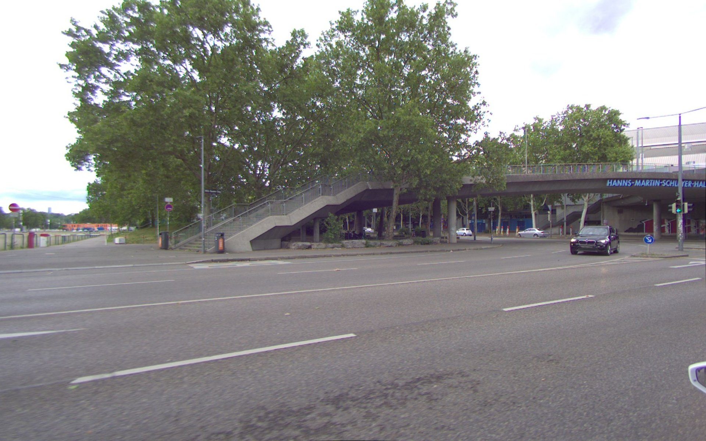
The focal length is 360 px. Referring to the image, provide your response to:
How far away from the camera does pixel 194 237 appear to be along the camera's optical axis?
22522 millimetres

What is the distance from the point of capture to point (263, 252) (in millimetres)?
18068

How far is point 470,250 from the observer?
21.7 m

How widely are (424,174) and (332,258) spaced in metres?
10.4

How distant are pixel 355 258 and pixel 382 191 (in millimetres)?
15686

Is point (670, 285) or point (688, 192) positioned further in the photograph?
point (688, 192)

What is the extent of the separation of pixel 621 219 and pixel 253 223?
6445 centimetres

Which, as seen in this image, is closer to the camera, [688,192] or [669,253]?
[669,253]

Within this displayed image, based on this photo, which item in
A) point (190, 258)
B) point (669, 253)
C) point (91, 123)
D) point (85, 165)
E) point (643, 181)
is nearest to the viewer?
point (190, 258)

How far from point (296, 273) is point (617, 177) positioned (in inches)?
1447

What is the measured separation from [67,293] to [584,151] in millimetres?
63784

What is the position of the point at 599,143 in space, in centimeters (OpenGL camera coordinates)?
(3637, 1139, -5395)

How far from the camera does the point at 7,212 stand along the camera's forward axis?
2390 centimetres

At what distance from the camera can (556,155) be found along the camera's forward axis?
57568 mm

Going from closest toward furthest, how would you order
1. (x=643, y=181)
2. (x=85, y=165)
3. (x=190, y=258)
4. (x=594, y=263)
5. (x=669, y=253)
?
(x=594, y=263) → (x=190, y=258) → (x=669, y=253) → (x=85, y=165) → (x=643, y=181)

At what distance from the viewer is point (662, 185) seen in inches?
1492

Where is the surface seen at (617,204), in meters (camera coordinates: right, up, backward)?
(44.35, 3.00, -61.25)

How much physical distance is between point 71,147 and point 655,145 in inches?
4011

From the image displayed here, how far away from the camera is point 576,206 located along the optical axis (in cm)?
7169

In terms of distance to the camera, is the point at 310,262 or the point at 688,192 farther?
the point at 688,192

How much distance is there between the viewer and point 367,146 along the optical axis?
2181cm

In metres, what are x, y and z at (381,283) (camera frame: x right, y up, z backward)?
(0.61, -1.40, -8.68)

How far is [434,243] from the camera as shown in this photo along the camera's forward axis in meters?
26.7
